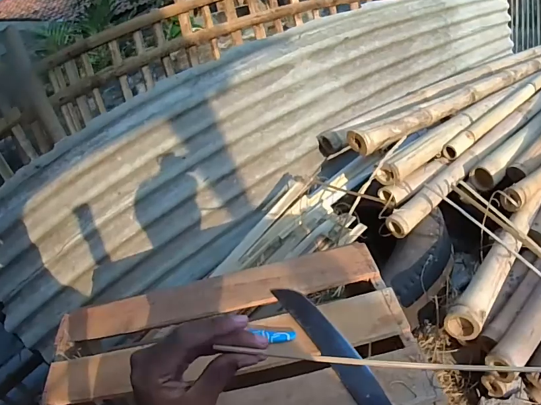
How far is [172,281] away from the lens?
1.14m

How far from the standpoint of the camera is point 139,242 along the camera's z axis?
3.578 ft

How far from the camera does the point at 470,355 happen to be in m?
0.76

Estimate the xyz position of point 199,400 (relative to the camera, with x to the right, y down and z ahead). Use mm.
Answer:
(-54, 134, 254)

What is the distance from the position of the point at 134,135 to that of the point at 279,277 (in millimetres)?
621

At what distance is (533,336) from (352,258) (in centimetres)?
37.6

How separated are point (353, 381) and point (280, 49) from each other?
3.265ft

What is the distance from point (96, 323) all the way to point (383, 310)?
48.8 centimetres

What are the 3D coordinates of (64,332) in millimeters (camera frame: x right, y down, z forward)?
(-386, 217, 645)

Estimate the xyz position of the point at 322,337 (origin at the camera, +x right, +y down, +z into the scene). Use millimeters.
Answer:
(68, 181, 521)

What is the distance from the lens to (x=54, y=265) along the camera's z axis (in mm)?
962

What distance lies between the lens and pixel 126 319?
0.64 metres

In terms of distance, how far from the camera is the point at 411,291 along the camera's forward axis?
0.82m

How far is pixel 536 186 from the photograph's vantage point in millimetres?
779

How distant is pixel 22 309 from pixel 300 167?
0.93m

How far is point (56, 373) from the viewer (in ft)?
1.83

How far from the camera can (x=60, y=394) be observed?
0.53 m
